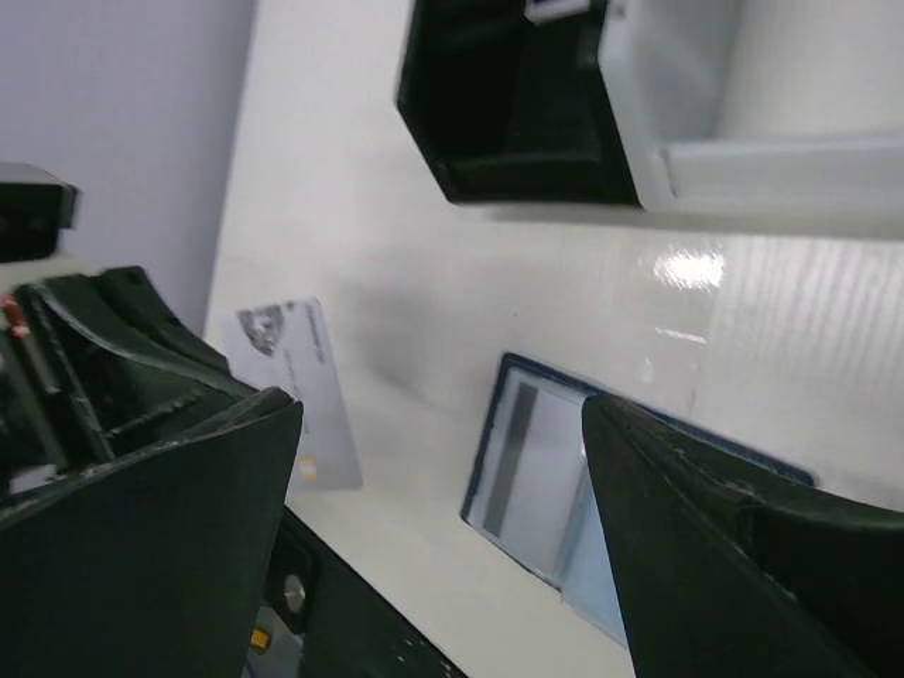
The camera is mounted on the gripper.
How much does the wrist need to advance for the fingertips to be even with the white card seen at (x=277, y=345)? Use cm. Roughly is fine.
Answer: 7
